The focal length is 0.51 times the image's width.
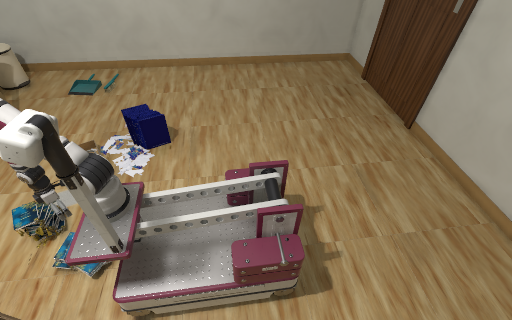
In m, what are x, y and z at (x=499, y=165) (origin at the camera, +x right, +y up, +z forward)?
(1.475, -0.033, 1.639)

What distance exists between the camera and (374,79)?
9.321 feet

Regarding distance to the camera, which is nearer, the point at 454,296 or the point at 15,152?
the point at 15,152

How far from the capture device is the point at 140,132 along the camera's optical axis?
1.978 meters

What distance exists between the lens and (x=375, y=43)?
2.747 meters

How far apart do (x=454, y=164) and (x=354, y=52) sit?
6.068 feet

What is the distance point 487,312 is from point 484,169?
87.0 centimetres

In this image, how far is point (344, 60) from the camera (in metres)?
3.391

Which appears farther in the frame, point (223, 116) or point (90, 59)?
point (90, 59)

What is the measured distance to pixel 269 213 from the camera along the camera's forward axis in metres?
1.034

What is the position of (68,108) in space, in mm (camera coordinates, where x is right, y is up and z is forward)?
(-1708, 469, 2465)

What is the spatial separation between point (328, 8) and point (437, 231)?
8.154 feet

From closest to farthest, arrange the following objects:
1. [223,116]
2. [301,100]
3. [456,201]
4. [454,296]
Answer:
[454,296] < [456,201] < [223,116] < [301,100]

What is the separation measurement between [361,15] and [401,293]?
2.848 m

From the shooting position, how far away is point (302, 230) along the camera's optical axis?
63.48 inches

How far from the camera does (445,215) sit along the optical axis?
5.642 ft

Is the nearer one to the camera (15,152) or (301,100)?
(15,152)

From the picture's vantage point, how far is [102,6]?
2.641 m

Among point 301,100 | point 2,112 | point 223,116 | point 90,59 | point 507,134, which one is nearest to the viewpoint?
point 2,112

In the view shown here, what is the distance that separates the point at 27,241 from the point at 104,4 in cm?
227.3

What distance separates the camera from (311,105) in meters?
2.614

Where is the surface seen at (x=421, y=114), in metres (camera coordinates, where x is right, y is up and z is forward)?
(1.368, 0.376, 2.237)

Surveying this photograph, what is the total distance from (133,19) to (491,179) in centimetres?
331.0
